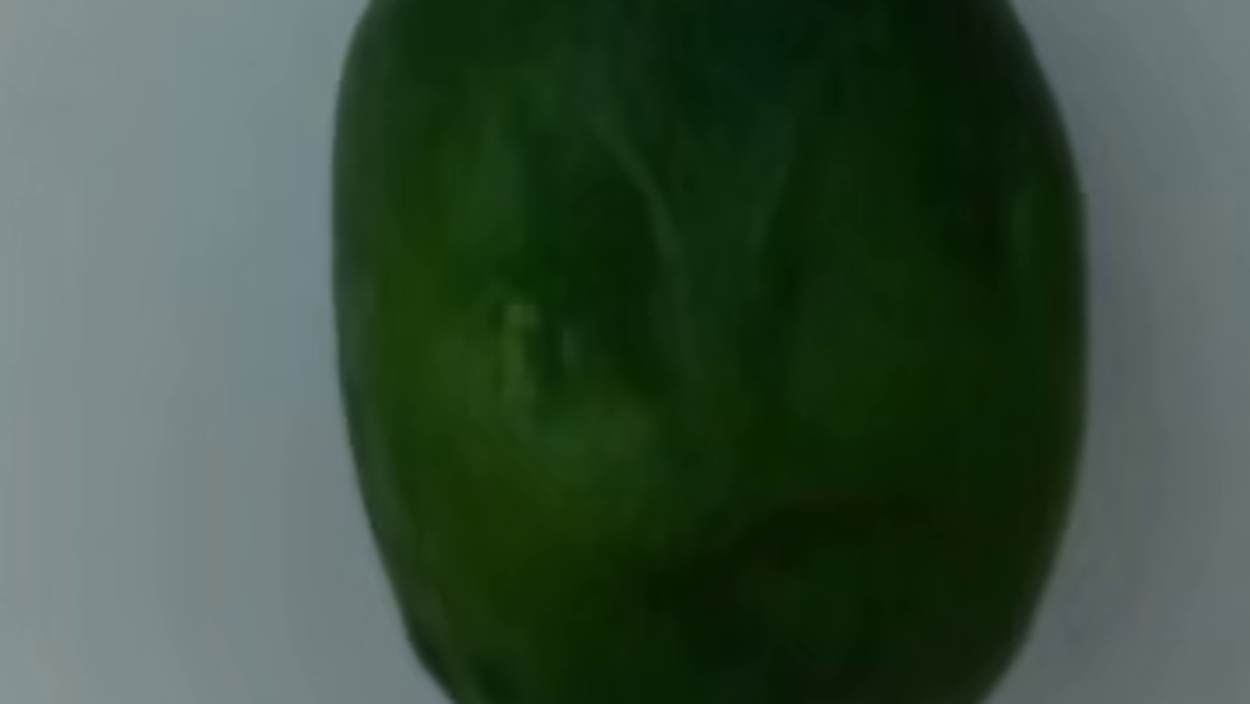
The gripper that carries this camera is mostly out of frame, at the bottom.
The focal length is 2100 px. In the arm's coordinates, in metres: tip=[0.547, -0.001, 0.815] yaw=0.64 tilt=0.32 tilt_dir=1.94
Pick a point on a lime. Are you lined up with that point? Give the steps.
Lime: at (712, 295)
Going straight down, the gripper lands at: (591, 560)
Gap right in the image ~ 0.009 m
Gap up in the image ~ 0.018 m
Image right, in the arm's axes = (cos(yaw), sin(yaw)) = (cos(0.64), sin(0.64)) = (0.802, 0.597)
Image up, in the arm's axes = (-sin(yaw), cos(yaw)) = (-0.597, 0.802)
Move = gap right * image right + gap up * image up = 0.009 * (0.802, 0.597) + 0.018 * (-0.597, 0.802) = (-0.004, 0.020) m
Target = tip + move = (0.547, -0.001) + (-0.004, 0.020) = (0.543, 0.019) m
Distance to move = sqrt((-0.004)**2 + 0.020**2) = 0.02040 m
Lined up (within 0.02 m)? 0.02040 >= 0.02, so no
